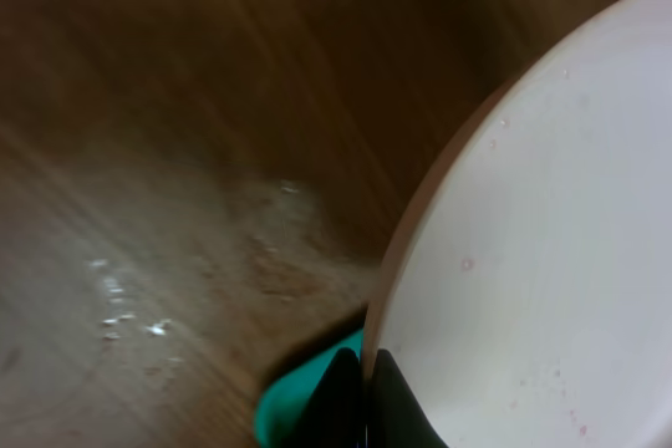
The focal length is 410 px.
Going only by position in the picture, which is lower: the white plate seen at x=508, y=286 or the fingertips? the fingertips
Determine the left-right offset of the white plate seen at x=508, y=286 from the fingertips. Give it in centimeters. right 3.7 cm
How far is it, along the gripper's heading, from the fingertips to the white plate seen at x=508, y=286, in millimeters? roughly 12 mm
